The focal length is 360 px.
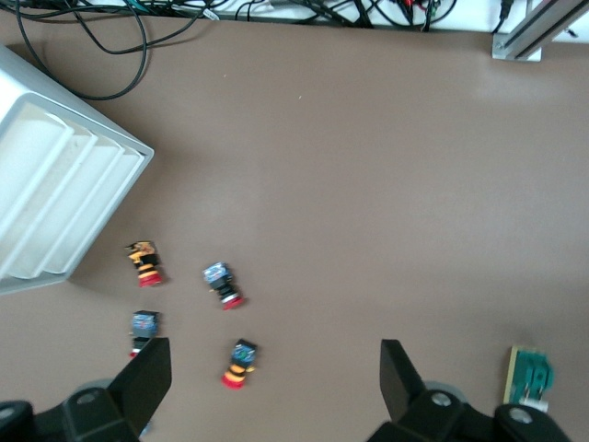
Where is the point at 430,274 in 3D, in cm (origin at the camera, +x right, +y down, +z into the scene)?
(22.7, 8.5, 60.9)

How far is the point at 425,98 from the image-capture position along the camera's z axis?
610 mm

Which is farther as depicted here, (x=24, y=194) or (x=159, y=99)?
(x=159, y=99)

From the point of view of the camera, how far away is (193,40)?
628mm

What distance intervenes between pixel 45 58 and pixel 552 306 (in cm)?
99.2

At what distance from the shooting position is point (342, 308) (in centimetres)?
61.5

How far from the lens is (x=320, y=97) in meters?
0.62

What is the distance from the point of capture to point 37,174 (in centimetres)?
41.9

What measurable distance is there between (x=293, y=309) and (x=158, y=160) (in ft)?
1.16

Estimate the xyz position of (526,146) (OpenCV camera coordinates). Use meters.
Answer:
(0.391, -0.133, 0.602)

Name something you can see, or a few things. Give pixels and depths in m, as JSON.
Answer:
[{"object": "switch", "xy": [529, 376], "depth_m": 0.555}]

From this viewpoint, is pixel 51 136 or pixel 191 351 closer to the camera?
pixel 51 136

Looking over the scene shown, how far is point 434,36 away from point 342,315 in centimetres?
50.6

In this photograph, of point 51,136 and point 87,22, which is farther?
point 87,22

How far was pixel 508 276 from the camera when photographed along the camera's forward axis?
23.75 inches

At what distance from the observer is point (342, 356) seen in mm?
614

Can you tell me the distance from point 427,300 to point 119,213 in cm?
56.2

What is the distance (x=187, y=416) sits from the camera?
626mm
